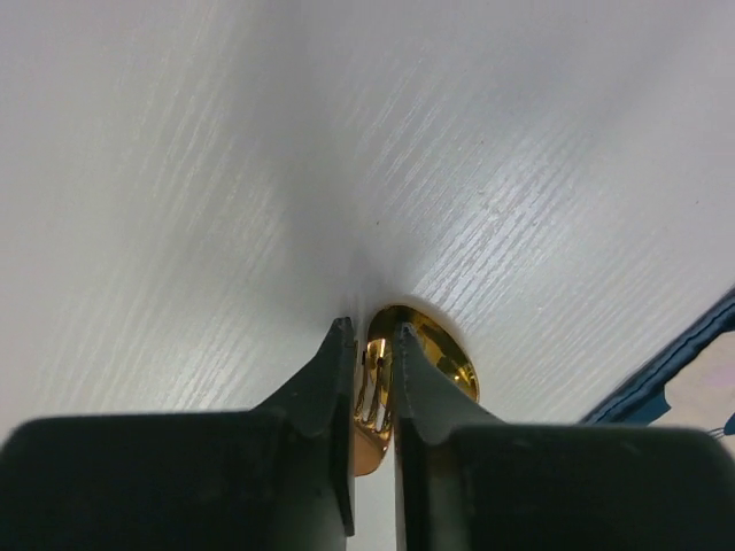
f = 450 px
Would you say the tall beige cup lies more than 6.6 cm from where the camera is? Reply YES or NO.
can't see any tall beige cup
